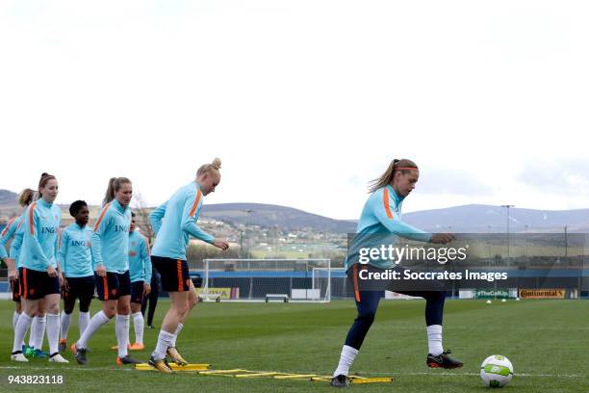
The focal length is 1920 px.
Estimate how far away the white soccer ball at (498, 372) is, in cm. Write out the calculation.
Edges: (479, 370), (513, 370)
Actual span: about 30.7 cm
Span in the image = 513 - 479 = 34 px
Distance = focal length * actual span / span in the image = 1920 * 30.7 / 34 = 1733.6 cm
